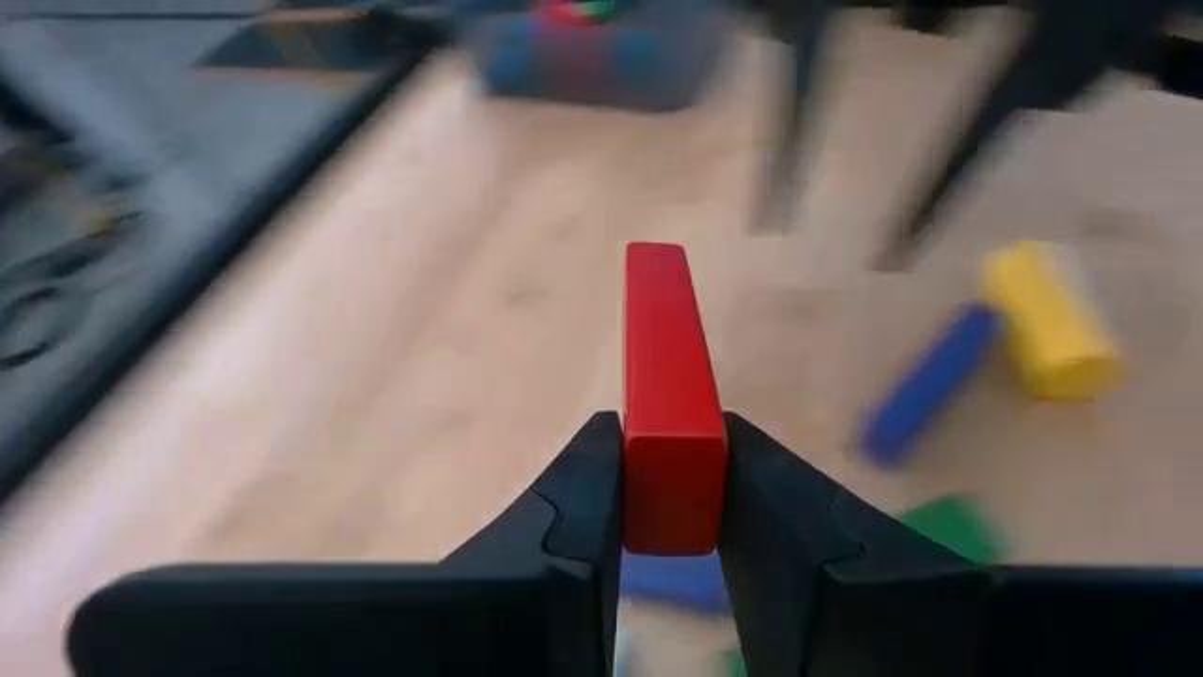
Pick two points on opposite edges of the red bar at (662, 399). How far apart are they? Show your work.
Real size ≈ 1.4 cm
Endpoints: (624, 399), (718, 399)
Size in the image = 718 - 624 = 94 px
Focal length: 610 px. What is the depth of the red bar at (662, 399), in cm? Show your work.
Distance from the camera = focal length * real size / size in the image = 610 * 1.4 / 94 = 9.1 cm
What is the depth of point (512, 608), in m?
0.035
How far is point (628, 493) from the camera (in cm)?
8.8
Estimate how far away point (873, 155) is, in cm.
34.5
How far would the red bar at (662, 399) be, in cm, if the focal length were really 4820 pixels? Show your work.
Distance from the camera = focal length * real size / size in the image = 4820 * 1.4 / 94 = 71.8 cm
